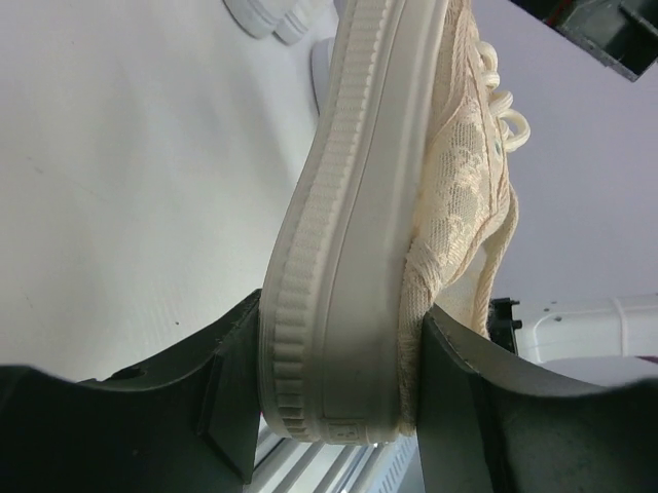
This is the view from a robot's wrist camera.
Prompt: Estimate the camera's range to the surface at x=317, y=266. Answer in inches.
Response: 4.7

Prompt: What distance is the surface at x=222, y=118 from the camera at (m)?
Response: 0.365

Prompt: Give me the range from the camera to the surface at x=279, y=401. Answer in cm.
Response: 11.2

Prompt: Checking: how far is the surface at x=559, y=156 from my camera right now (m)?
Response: 0.688

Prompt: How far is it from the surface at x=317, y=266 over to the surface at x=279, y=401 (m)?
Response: 0.039

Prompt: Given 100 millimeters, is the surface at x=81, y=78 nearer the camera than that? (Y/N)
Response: N

